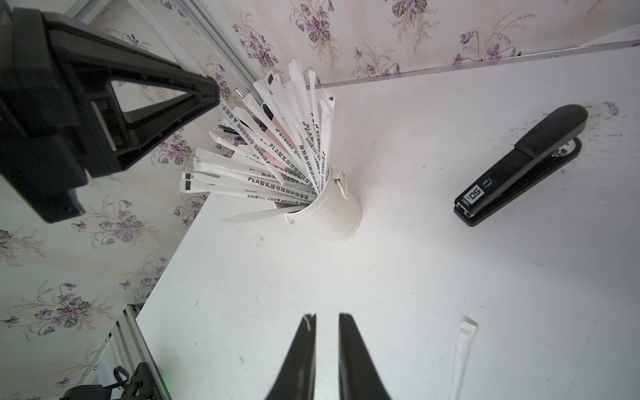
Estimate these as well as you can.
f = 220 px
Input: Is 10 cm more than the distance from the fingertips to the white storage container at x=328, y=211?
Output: no
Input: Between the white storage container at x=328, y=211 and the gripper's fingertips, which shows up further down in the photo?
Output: the gripper's fingertips
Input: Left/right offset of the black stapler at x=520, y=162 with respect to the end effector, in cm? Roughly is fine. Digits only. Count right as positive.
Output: 22
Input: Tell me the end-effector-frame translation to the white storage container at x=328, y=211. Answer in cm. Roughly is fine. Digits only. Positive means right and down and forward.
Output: 1, 6, 19
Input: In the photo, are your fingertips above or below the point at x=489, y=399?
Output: above
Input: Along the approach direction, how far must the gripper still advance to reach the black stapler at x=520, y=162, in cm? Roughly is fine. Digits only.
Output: 18
